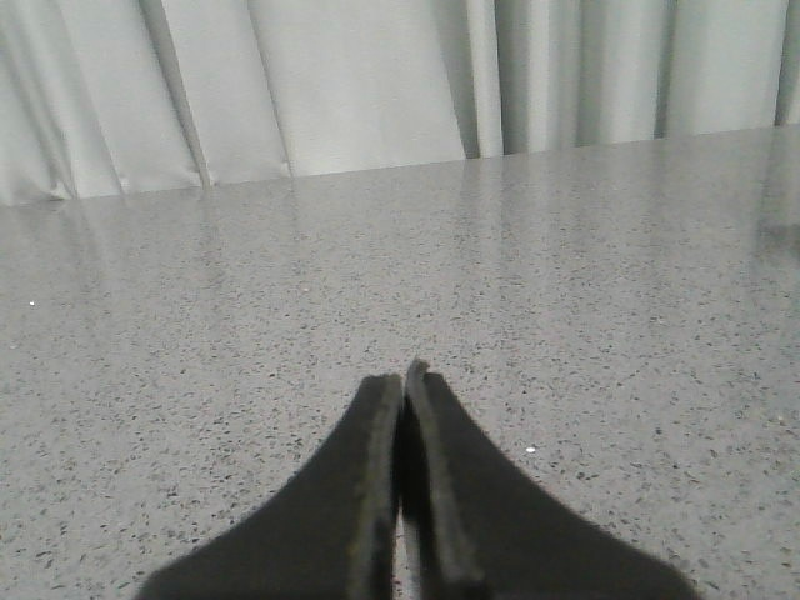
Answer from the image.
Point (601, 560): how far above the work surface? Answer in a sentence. Its height is 10.5 centimetres.
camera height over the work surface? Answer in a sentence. The camera is at 15.7 centimetres.
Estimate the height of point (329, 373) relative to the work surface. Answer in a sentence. It's 0.0 centimetres up.
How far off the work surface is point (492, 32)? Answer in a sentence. Its height is 12.7 centimetres.
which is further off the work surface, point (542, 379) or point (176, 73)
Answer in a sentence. It's point (176, 73).
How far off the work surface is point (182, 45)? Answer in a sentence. It's 14.5 centimetres up.
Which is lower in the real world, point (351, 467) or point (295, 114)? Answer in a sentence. It's point (295, 114).
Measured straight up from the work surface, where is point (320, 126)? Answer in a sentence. Its height is 5.1 centimetres.
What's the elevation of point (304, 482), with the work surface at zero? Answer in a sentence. Its height is 10.4 centimetres.
